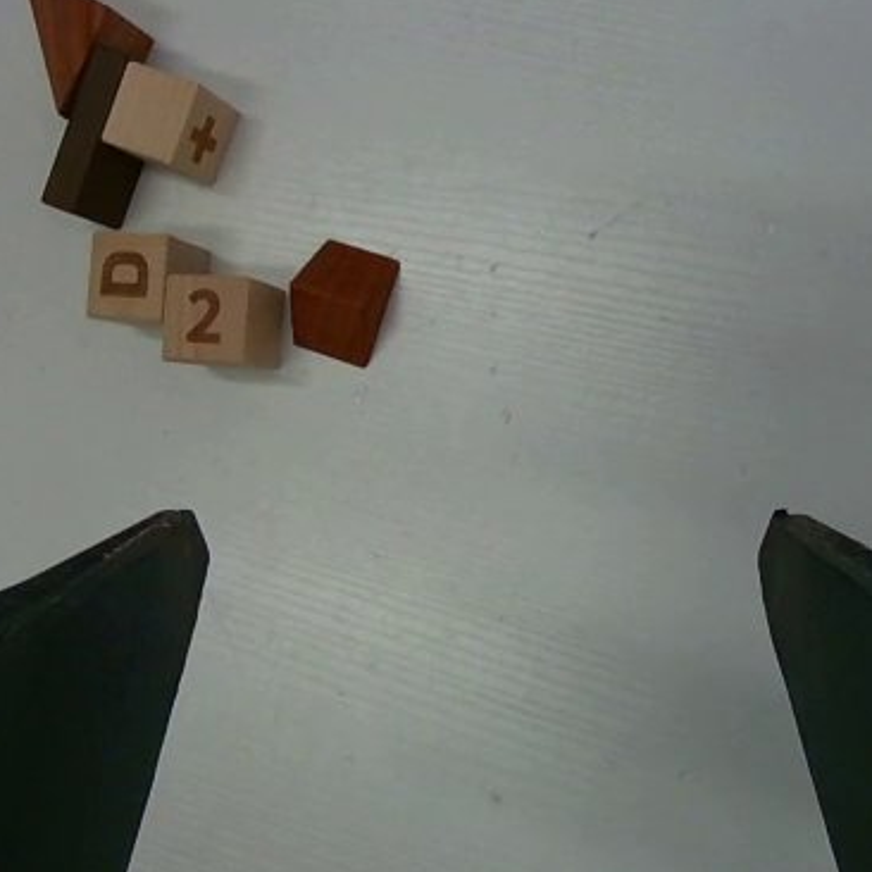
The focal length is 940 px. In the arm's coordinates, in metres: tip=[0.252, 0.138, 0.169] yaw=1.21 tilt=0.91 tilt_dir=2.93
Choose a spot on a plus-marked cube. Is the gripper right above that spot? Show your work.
Plus-marked cube: at (170, 122)
Going straight down, the gripper lands at: (582, 481)
Error right in the picture: about -0.135 m
Error up in the picture: about 0.122 m
Picture right, in the arm's axes = (cos(yaw), sin(yaw)) = (cos(1.21), sin(1.21)) = (0.353, 0.936)
Picture up, in the arm's axes = (-sin(yaw), cos(yaw)) = (-0.936, 0.353)
Move = error right * picture right + error up * picture up = -0.135 * (0.353, 0.936) + 0.122 * (-0.936, 0.353) = (-0.162, -0.083) m
New position = tip + move = (0.252, 0.138) + (-0.162, -0.083) = (0.090, 0.055) m
Distance to move = sqrt((-0.162)^2 + (-0.083)^2) = 0.182 m
Lined up (within 0.02 m)? 0.182 >= 0.02, so no
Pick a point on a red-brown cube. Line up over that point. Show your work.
Red-brown cube: at (346, 301)
Going straight down, the gripper lands at: (582, 481)
Error right in the picture: about -0.075 m
Error up in the picture: about 0.060 m
Picture right, in the arm's axes = (cos(yaw), sin(yaw)) = (cos(1.21), sin(1.21)) = (0.353, 0.936)
Picture up, in the arm's axes = (-sin(yaw), cos(yaw)) = (-0.936, 0.353)
Move = error right * picture right + error up * picture up = -0.075 * (0.353, 0.936) + 0.060 * (-0.936, 0.353) = (-0.083, -0.049) m
New position = tip + move = (0.252, 0.138) + (-0.083, -0.049) = (0.169, 0.089) m
Distance to move = sqrt((-0.083)^2 + (-0.049)^2) = 0.096 m
Lined up already (within 0.02 m)? 0.096 >= 0.02, so no
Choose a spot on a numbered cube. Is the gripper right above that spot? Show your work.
Numbered cube: at (222, 318)
Going straight down, the gripper lands at: (582, 481)
Error right in the picture: about -0.116 m
Error up in the picture: about 0.056 m
Picture right, in the arm's axes = (cos(yaw), sin(yaw)) = (cos(1.21), sin(1.21)) = (0.353, 0.936)
Picture up, in the arm's axes = (-sin(yaw), cos(yaw)) = (-0.936, 0.353)
Move = error right * picture right + error up * picture up = -0.116 * (0.353, 0.936) + 0.056 * (-0.936, 0.353) = (-0.093, -0.089) m
New position = tip + move = (0.252, 0.138) + (-0.093, -0.089) = (0.159, 0.049) m
Distance to move = sqrt((-0.093)^2 + (-0.089)^2) = 0.129 m
Lined up (within 0.02 m)? 0.129 >= 0.02, so no
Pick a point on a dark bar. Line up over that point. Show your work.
Dark bar: at (86, 167)
Going straight down, the gripper lands at: (582, 481)
Error right in the picture: about -0.168 m
Error up in the picture: about 0.110 m
Picture right, in the arm's axes = (cos(yaw), sin(yaw)) = (cos(1.21), sin(1.21)) = (0.353, 0.936)
Picture up, in the arm's axes = (-sin(yaw), cos(yaw)) = (-0.936, 0.353)
Move = error right * picture right + error up * picture up = -0.168 * (0.353, 0.936) + 0.110 * (-0.936, 0.353) = (-0.162, -0.118) m
New position = tip + move = (0.252, 0.138) + (-0.162, -0.118) = (0.090, 0.020) m
Distance to move = sqrt((-0.162)^2 + (-0.118)^2) = 0.200 m
Lined up already (within 0.02 m)? 0.200 >= 0.02, so no
